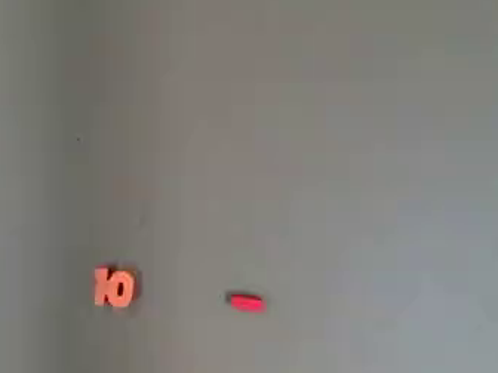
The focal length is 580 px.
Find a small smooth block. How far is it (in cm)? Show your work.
Pixel: (113, 283)
Opposite edges: (95, 287), (134, 287)
Size in pixels = 134 − 95 = 39 px
Actual size ≈ 3.9 cm
Depth = focal length × actual size ÷ size in pixels = 580 × 3.9 ÷ 39 = 58.0 cm
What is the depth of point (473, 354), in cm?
59.3
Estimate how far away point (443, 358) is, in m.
0.593
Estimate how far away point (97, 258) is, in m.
0.581
